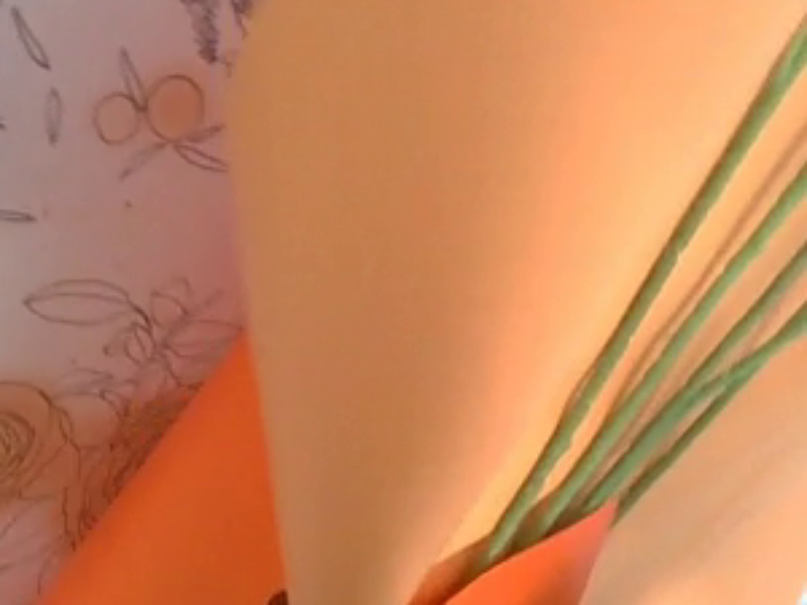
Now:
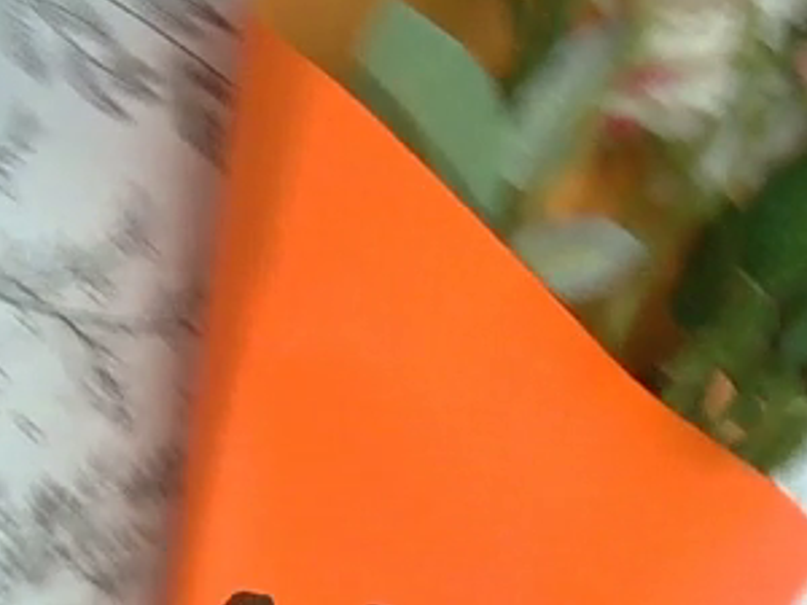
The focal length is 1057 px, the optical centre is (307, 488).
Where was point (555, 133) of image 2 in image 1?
out of view
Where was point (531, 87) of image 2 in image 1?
out of view
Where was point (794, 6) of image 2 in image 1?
out of view
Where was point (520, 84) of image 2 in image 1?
out of view
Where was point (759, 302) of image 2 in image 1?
out of view
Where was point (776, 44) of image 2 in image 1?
out of view
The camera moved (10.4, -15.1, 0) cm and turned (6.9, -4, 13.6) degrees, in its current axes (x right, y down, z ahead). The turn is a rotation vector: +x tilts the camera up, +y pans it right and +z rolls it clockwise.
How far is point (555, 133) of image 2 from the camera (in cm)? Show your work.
In image 1: out of view, so can't triangulate
Depth by eye ≈ 22.5 cm
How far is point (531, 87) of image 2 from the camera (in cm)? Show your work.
In image 1: out of view, so can't triangulate
Depth by eye ≈ 22.1 cm
